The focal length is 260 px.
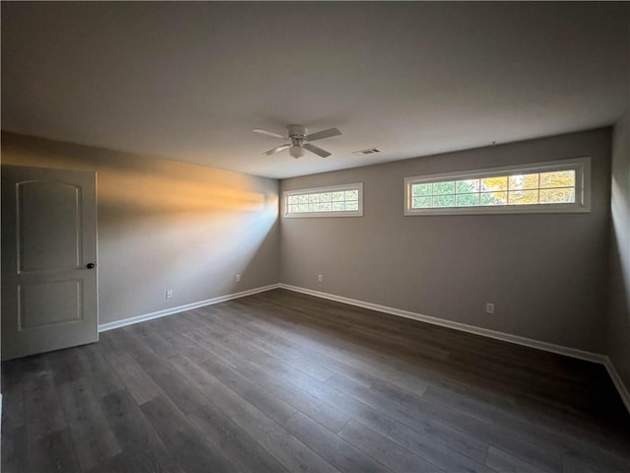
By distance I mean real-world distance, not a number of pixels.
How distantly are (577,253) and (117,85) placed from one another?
461 centimetres

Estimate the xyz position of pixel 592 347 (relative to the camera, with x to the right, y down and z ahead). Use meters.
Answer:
(2.96, 1.18, 2.76)

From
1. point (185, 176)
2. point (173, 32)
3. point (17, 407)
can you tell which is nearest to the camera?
point (173, 32)

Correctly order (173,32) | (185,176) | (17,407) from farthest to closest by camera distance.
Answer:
(185,176)
(17,407)
(173,32)

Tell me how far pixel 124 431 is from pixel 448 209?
13.4 ft

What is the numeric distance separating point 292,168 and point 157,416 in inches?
154

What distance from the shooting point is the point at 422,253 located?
387 cm

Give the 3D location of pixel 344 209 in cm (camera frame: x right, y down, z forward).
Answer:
(54, -51, 482)

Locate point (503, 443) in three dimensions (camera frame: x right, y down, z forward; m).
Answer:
(1.25, 1.37, 1.71)

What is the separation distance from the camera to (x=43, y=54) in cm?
155

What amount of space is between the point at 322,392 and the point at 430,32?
2.64 metres

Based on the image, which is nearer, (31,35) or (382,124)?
(31,35)

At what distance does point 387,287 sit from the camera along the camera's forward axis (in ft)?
13.9

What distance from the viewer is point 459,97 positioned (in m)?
2.07

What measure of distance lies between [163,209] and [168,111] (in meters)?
2.13

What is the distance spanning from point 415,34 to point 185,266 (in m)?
4.30

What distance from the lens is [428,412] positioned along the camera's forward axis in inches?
78.5

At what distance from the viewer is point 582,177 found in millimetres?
2807

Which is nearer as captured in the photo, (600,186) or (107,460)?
(107,460)

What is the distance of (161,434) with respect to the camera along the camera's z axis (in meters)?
1.77

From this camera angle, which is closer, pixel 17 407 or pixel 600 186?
pixel 17 407

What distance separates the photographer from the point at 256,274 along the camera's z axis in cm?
545

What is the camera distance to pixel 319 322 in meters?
3.83
